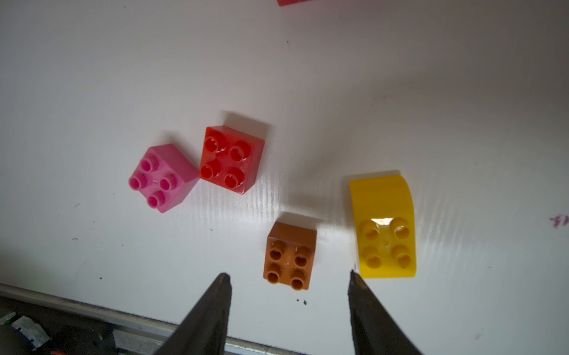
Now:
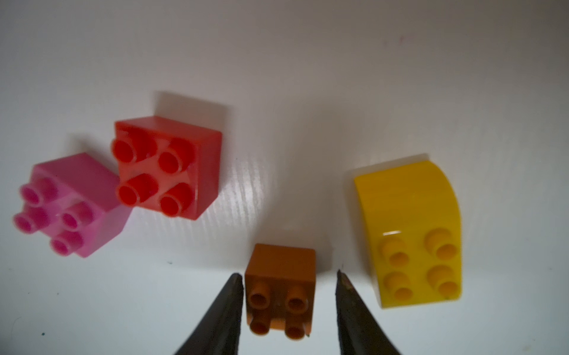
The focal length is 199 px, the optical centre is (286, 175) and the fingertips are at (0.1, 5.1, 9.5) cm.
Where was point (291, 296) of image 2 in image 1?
[297, 255]
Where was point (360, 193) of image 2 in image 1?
[352, 191]
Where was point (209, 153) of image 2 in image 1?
[256, 153]
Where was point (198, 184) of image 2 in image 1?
[248, 172]
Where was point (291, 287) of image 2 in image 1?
[298, 249]
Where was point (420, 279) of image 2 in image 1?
[386, 253]
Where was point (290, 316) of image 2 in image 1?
[295, 270]
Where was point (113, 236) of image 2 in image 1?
[180, 202]
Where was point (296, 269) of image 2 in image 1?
[303, 238]
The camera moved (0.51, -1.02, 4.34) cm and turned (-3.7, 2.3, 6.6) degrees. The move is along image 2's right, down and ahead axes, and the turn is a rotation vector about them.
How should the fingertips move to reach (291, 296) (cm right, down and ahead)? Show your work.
Same point in image 1: (297, 255)
Lens distortion: small
Without the rotation = (297, 255) rotated by (3.7, -2.3, -6.6) degrees = (297, 239)
Shift in y = 239 - 296 = -57 px
Pixels from centre = 239 - 175 = 64 px
Depth = (focal length * move down - pixels from centre * move ahead) / shift = (199 * (-1.02) - 64 * 4.34) / (-57) = (-202.98 - 277.76) / (-57) = -480.74 / (-57) = 8.4 cm
Right of the camera ≈ 0.2 cm
Down from the camera ≈ 4.8 cm
From the fingertips = (right, down, depth) - fingertips = (0.2, 4.8, 8.4) - (0.1, 5.1, 9.5) = (0.1, -0.3, -1.1) cm
Between the fingers? yes
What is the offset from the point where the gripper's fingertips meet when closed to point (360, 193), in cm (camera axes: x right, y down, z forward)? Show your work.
Same point in image 1: (352, 191)
Lens distortion: small
Without the rotation = (352, 191) rotated by (3.7, -2.3, -6.6) degrees = (344, 171)
Shift in y = 171 - 193 = -22 px
Pixels from centre = 171 - 175 = -4 px
Depth = (focal length * move down - pixels from centre * move ahead) / shift = (199 * (-1.02) - (-4) * 4.34) / (-22) = (-202.98 - (-17.36)) / (-22) = -185.62 / (-22) = 8.4 cm
Right of the camera = (x - centre x) * depth / focal length = (360 - 286) * 8.4 / 199 = 3.1 cm
Down from the camera = (y - centre y) * depth / focal length = (193 - 175) * 8.4 / 199 = 0.8 cm
From the fingertips = (right, down, depth) - fingertips = (3.1, 0.8, 8.4) - (0.1, 5.1, 9.5) = (3.0, -4.3, -1.1) cm
Between the fingers? no
